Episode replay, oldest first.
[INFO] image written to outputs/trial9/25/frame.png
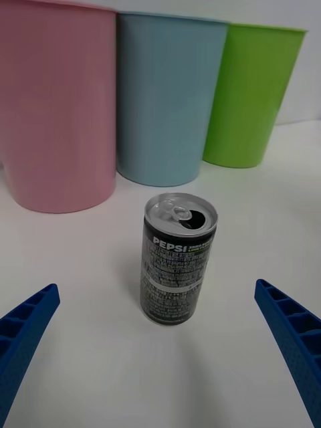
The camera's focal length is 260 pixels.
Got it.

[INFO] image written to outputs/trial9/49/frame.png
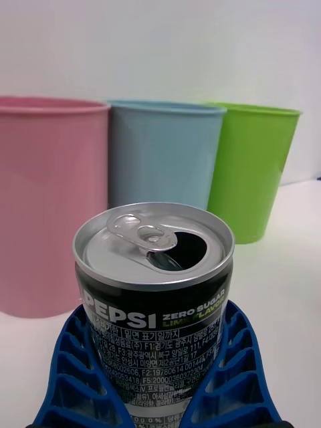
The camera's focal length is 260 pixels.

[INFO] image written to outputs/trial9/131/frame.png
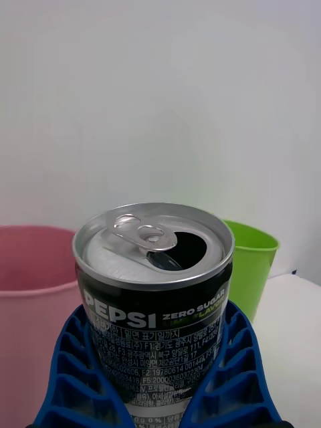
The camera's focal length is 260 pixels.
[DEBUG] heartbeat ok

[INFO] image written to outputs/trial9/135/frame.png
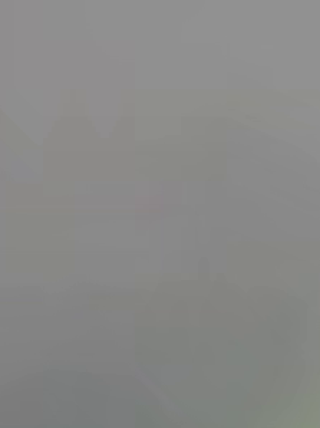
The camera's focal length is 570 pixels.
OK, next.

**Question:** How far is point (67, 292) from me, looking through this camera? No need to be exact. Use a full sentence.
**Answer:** Point (67, 292) sits 0.26 metres from the camera.

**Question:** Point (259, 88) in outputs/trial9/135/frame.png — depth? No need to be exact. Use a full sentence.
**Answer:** The camera's distance to point (259, 88) in outputs/trial9/135/frame.png comes out to 0.30 metres.

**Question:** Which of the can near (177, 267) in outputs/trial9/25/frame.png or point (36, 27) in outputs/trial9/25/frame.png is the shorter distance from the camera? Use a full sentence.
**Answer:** Of the can near (177, 267) in outputs/trial9/25/frame.png and point (36, 27) in outputs/trial9/25/frame.png, the one in front from the camera's view is the can near (177, 267) in outputs/trial9/25/frame.png.

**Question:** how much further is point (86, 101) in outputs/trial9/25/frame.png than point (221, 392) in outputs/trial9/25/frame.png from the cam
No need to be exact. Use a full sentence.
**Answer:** Taking point (221, 392) in outputs/trial9/25/frame.png as the reference, point (86, 101) in outputs/trial9/25/frame.png is farther away by 0.10 metres.

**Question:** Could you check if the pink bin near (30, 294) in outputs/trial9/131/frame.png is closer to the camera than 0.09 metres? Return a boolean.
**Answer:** False

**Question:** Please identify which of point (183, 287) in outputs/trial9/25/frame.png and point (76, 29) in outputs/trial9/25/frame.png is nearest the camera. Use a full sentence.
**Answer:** Out of point (183, 287) in outputs/trial9/25/frame.png and point (76, 29) in outputs/trial9/25/frame.png, closest to the camera is point (183, 287) in outputs/trial9/25/frame.png.

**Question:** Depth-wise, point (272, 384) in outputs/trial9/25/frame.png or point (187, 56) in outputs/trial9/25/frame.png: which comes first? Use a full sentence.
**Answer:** Comparing how far point (272, 384) in outputs/trial9/25/frame.png and point (187, 56) in outputs/trial9/25/frame.png are from the camera, the nearer is point (272, 384) in outputs/trial9/25/frame.png.

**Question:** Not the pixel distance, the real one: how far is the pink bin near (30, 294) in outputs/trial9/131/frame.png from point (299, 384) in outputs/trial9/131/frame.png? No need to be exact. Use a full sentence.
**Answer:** The direct distance between the pink bin near (30, 294) in outputs/trial9/131/frame.png and point (299, 384) in outputs/trial9/131/frame.png works out to 0.47 metres.

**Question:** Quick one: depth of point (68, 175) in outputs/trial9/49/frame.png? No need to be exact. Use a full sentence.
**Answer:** Measured from the camera, point (68, 175) in outputs/trial9/49/frame.png is 0.24 metres away.

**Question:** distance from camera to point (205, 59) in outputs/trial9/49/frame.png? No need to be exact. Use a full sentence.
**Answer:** The distance between the lens and point (205, 59) in outputs/trial9/49/frame.png is 0.46 metres.

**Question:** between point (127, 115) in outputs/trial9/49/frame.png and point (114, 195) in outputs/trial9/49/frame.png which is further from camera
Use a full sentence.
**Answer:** Between point (127, 115) in outputs/trial9/49/frame.png and point (114, 195) in outputs/trial9/49/frame.png, the greater distance from the camera belongs to point (114, 195) in outputs/trial9/49/frame.png.

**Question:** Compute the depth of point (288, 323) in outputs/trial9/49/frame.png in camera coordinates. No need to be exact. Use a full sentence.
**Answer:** The distance from the camera to point (288, 323) in outputs/trial9/49/frame.png is 0.31 metres.

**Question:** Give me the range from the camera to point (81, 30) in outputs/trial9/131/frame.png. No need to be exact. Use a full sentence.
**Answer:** Point (81, 30) in outputs/trial9/131/frame.png appears at a camera distance of 0.34 metres.

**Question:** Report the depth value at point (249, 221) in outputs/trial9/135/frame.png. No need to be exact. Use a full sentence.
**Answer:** The camera is separated from point (249, 221) in outputs/trial9/135/frame.png by 0.31 metres.

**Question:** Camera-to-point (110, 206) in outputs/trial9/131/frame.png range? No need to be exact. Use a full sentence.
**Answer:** From where the picture was taken, point (110, 206) in outputs/trial9/131/frame.png is about 0.43 metres away.

